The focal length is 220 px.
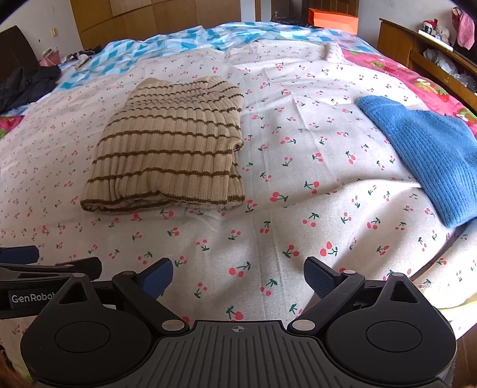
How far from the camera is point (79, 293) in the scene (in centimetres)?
6.5

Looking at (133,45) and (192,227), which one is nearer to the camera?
(192,227)

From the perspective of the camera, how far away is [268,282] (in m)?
0.160

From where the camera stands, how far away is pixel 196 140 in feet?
0.739

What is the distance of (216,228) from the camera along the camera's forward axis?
21.3cm

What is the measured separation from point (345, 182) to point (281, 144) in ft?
0.282

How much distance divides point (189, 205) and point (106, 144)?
5.01 inches

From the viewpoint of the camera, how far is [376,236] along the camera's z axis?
19.1 centimetres

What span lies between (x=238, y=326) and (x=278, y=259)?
0.115 m

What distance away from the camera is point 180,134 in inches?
8.88

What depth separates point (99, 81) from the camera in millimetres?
516

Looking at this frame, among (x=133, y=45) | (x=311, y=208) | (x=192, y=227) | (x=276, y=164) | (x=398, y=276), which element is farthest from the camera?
(x=133, y=45)

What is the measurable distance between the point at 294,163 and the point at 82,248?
0.256 metres

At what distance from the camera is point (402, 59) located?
85.3 cm

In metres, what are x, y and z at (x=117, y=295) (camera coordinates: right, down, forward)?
(-0.046, 0.034, 0.071)

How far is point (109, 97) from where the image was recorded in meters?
0.406

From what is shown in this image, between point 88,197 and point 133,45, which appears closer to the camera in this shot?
point 88,197

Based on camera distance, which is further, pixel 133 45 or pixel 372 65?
pixel 133 45

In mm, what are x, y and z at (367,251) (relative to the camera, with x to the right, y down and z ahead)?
(122, 42, 184)

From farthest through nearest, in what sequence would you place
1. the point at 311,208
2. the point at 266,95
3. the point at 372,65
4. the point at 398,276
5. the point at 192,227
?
the point at 372,65, the point at 266,95, the point at 192,227, the point at 311,208, the point at 398,276

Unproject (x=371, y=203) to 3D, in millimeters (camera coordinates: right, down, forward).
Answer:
(139, -4, 204)

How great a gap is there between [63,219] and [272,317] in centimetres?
27.4

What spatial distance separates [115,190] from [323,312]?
0.719ft
